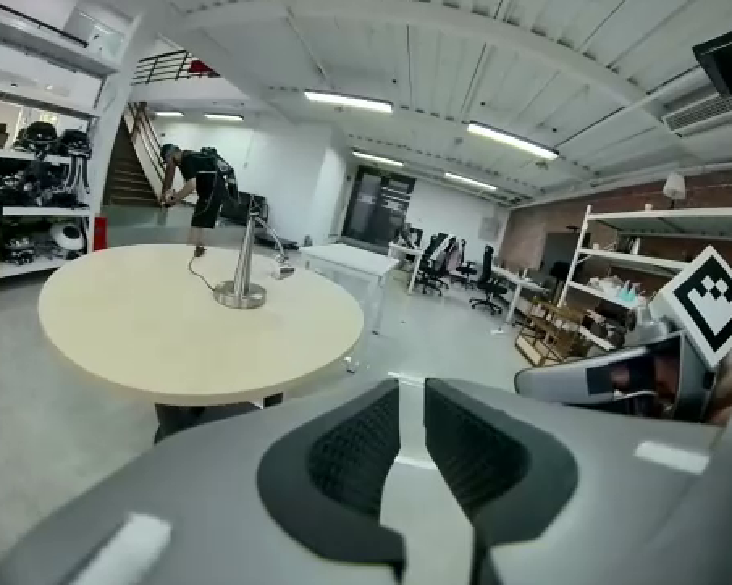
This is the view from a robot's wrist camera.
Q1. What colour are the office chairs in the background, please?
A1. Black

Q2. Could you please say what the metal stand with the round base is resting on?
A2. On the round table

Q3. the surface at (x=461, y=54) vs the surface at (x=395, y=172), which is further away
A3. The surface at (x=395, y=172).

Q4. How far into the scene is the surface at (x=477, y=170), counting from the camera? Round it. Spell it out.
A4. Fourteen feet.

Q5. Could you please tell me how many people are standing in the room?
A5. There is one person standing in the room.

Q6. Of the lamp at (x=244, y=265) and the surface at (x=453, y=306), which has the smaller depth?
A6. The lamp at (x=244, y=265).

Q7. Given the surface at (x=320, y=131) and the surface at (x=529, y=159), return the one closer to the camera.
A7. The surface at (x=529, y=159).

